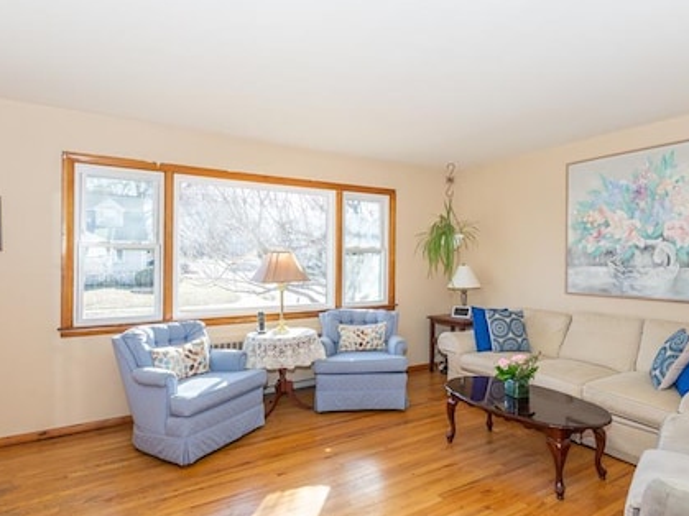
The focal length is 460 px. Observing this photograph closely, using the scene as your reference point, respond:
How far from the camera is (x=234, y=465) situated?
3.09 meters

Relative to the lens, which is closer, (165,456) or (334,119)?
(165,456)

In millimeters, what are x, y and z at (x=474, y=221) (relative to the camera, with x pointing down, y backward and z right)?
(-443, -5418, 1578)

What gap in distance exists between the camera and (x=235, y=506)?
2575 mm

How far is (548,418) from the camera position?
2598 millimetres

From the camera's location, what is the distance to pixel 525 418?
8.60 ft

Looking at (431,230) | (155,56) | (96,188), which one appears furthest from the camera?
(431,230)

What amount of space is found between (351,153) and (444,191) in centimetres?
143

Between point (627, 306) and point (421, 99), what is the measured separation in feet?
8.44

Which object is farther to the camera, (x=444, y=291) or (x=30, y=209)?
(x=444, y=291)

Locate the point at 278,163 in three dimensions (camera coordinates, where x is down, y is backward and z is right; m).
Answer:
(-0.94, -4.69, -0.63)

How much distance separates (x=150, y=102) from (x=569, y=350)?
394 centimetres

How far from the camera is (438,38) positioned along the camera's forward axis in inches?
93.3

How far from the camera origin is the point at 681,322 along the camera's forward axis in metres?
3.42

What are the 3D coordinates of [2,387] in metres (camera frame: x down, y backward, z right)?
(0.94, -3.61, -2.45)

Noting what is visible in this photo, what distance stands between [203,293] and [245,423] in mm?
1385

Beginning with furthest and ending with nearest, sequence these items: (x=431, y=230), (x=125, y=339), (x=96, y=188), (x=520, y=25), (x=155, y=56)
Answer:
(x=431, y=230) > (x=96, y=188) > (x=125, y=339) > (x=155, y=56) > (x=520, y=25)

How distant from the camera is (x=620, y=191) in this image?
3.85 m

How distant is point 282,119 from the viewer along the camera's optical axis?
150 inches

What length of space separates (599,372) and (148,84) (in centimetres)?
386

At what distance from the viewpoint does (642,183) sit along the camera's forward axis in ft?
12.1

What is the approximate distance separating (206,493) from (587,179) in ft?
13.0

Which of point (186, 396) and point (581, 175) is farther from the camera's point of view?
point (581, 175)
